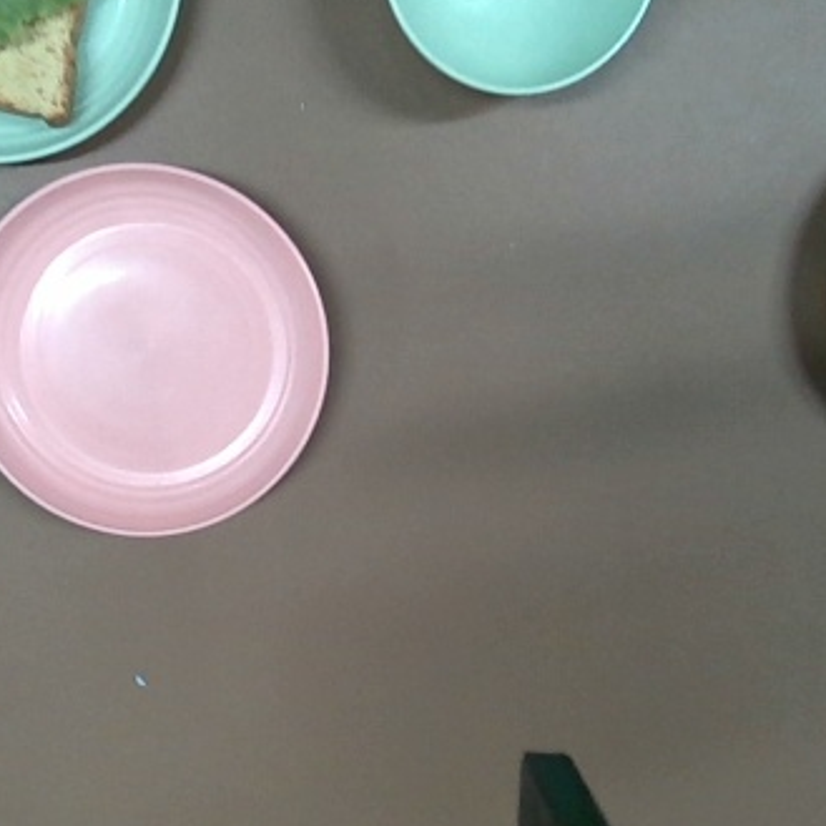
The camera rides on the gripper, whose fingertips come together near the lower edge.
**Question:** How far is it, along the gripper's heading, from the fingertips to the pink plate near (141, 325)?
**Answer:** approx. 15.0 inches

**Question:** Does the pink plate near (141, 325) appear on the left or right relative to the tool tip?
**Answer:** left

